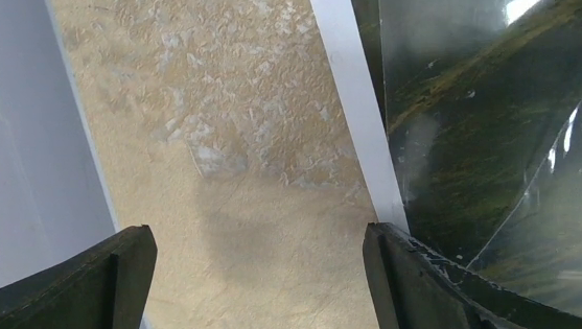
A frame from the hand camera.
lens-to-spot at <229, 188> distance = 17 cm.
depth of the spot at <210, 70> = 16 cm.
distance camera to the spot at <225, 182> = 17 cm.
